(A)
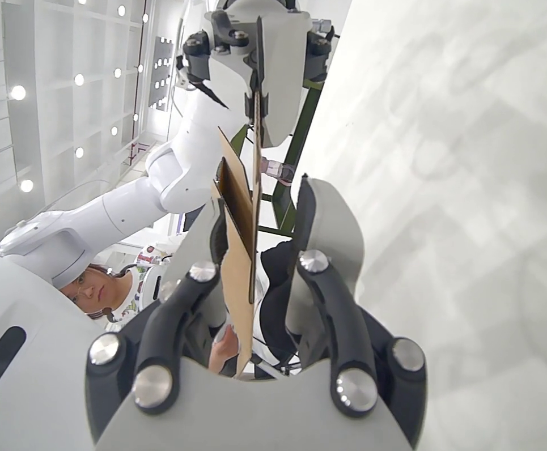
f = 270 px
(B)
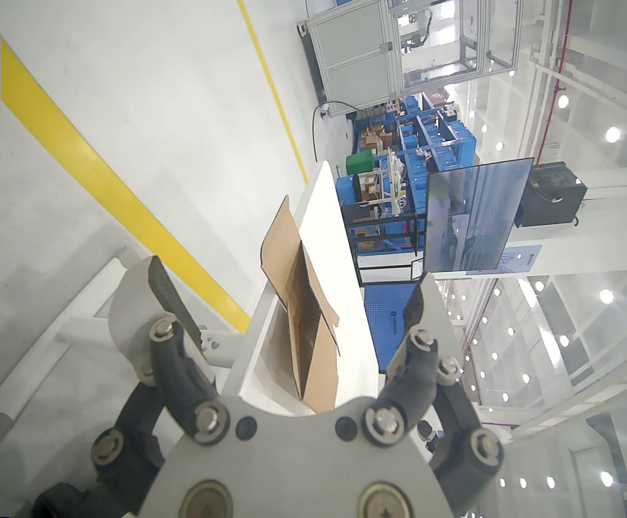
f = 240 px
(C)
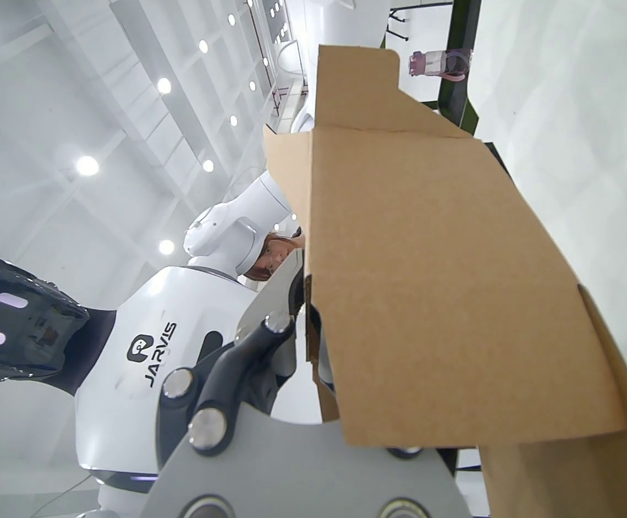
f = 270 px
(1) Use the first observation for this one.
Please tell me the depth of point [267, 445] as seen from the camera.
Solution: About 5 centimeters
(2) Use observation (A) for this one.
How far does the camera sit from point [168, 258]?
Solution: About 95 centimeters
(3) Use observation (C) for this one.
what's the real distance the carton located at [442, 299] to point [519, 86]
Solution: About 38 centimeters
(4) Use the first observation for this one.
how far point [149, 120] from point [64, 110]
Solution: About 219 centimeters
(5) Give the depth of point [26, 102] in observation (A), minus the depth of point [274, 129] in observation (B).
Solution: 221 centimeters
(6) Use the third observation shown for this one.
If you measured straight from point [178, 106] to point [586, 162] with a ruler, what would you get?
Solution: About 579 centimeters
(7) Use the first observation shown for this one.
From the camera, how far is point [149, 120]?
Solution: About 659 centimeters
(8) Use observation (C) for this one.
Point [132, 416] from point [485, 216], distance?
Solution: About 37 centimeters
